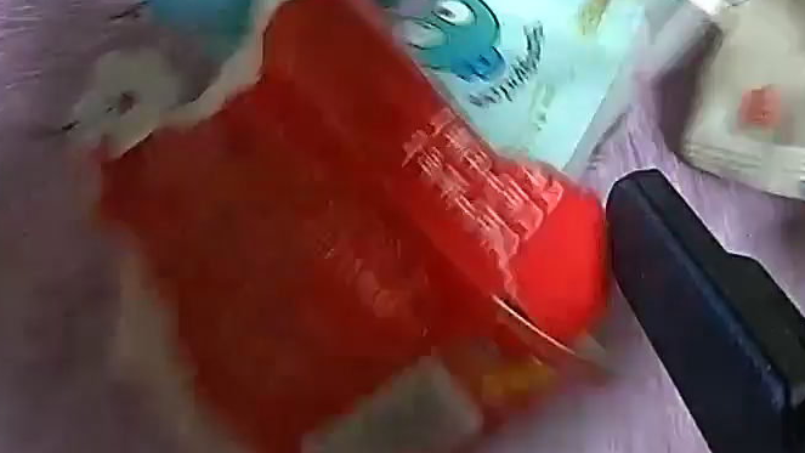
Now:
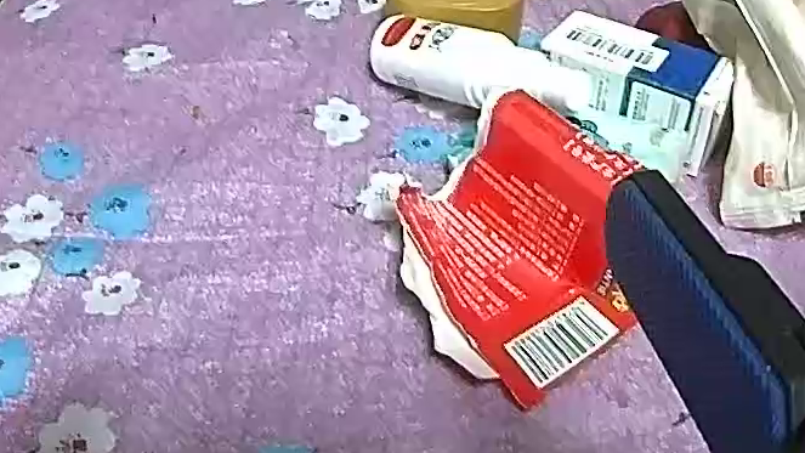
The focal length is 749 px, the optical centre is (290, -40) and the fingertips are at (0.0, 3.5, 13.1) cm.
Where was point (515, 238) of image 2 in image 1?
[326, 223]
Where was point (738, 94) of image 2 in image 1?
out of view
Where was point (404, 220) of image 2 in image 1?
[132, 193]
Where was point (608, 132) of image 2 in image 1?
[503, 0]
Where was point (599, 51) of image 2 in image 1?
out of view
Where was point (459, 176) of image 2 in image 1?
[232, 92]
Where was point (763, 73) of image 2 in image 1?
out of view
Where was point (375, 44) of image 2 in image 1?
out of view
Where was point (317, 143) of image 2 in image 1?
out of view
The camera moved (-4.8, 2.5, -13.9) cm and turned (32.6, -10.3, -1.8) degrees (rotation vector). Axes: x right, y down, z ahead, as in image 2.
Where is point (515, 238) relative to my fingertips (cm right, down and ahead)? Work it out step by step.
Match in image 1: (326, 223)
Lens distortion: noticeable, but triangulation still works here
With the camera's turn undone = (326, 223) rotated by (-32.6, 10.3, 1.8) degrees = (504, 948)
Shift in y = 948 − 238 = 710 px
Pixels from centre = 948 − (-40) = 988 px
Depth = (focal length × move down − pixels from centre × move ahead) ÷ shift = (749 × 2.5 − 988 × (-13.9)) ÷ 710 = (1872.5 − (-13733.2)) ÷ 710 = 15605.7 ÷ 710 = 22.0 cm
Right of the camera ≈ 7.2 cm
Down from the camera ≈ 8.9 cm
From the fingertips = (right, down, depth) − fingertips = (7.2, 8.9, 22.0) − (0.0, 3.5, 13.1) = (7.2, 5.4, 8.9) cm
Would the fingertips close on that exact spot? no
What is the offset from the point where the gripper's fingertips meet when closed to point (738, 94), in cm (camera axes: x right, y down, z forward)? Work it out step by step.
Match in image 1: out of view, so can't triangulate
Depth by eye ≈ 23.4 cm
Right of the camera ≈ 16.3 cm
Down from the camera ≈ 4.9 cm
From the fingertips = (right, down, depth) − fingertips = (16.3, 4.9, 23.4) − (0.0, 3.5, 13.1) = (16.3, 1.4, 10.3) cm
Would the fingertips close on that exact spot? no
